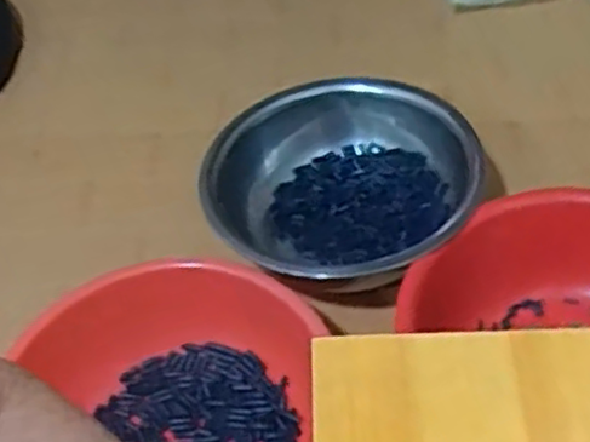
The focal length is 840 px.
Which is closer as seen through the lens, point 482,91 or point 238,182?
point 238,182

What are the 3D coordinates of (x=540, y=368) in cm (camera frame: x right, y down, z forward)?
(11.6, 6.9, 39.2)

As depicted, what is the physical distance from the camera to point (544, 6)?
126.0 cm

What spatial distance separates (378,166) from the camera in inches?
42.65

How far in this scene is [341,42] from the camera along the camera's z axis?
131.5 cm

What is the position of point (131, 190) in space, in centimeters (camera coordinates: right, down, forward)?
(-21.8, -4.1, 113.4)

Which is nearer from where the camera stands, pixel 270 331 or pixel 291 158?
pixel 270 331

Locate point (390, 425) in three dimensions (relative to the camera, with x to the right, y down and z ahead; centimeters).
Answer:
(4.3, 9.1, 37.7)

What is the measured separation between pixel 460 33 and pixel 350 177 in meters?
0.349

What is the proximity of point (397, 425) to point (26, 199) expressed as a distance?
88.4 cm

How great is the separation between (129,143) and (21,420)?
0.894 m

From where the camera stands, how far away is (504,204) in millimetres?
896

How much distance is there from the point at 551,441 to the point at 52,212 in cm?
89.5

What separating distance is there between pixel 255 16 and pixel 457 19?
0.325 m

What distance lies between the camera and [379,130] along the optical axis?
1.068 metres

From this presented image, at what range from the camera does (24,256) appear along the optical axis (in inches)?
44.69

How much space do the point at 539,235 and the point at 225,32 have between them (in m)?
0.688

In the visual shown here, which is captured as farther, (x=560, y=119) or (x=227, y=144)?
(x=560, y=119)

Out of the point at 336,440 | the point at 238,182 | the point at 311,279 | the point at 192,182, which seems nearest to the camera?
the point at 336,440

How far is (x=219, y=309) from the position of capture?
3.046 feet

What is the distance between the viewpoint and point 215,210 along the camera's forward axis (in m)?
1.031

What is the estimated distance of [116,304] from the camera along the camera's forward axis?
932mm

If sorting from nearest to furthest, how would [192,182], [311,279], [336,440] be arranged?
1. [336,440]
2. [311,279]
3. [192,182]
